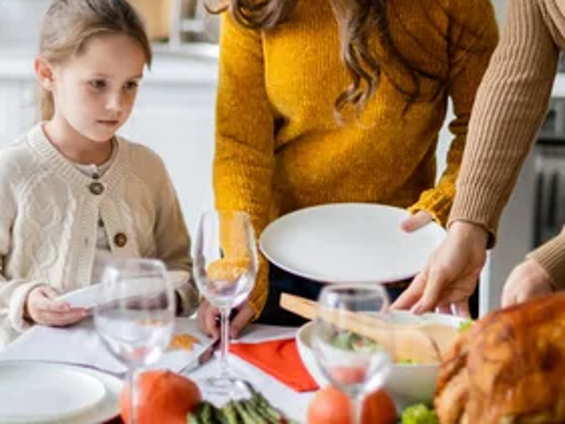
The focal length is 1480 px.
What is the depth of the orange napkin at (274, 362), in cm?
177.1
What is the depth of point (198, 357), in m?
1.765
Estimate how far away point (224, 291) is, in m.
1.666
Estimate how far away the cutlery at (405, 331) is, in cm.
153.9
